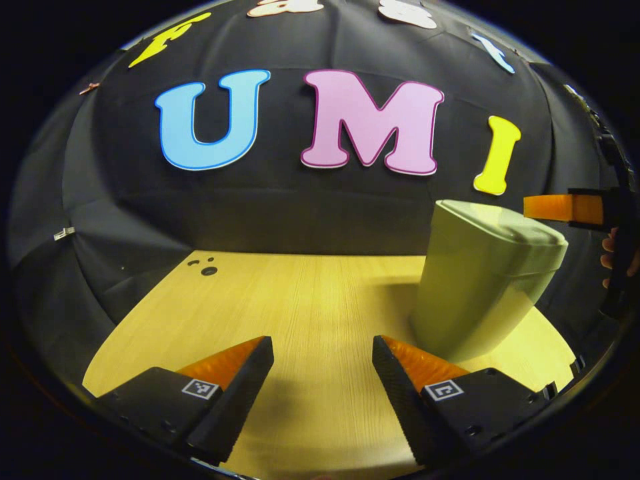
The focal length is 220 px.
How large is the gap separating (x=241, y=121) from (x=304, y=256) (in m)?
0.506

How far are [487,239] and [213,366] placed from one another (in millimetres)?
265

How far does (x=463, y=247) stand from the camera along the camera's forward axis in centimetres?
22.2

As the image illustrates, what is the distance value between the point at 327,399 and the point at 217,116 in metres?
0.710

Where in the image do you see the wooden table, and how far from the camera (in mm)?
(294, 313), 450 mm

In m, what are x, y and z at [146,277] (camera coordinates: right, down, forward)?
(-0.659, 0.152, 0.602)

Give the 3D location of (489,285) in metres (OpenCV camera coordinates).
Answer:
(0.188, 0.056, 0.178)

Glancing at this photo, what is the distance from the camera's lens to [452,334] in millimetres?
241

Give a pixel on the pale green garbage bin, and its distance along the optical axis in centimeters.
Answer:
[481, 287], 18.9 centimeters

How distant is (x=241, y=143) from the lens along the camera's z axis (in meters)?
0.455

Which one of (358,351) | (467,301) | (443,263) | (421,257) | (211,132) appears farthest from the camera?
(421,257)

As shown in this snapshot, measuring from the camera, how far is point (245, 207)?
0.568m

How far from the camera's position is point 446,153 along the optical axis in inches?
18.30

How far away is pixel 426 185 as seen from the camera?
0.521 metres

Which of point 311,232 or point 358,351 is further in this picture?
point 311,232

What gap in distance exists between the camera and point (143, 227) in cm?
55.1

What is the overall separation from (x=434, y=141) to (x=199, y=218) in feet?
2.362

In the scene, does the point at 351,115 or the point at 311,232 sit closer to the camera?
the point at 351,115

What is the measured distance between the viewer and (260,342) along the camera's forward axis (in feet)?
0.457
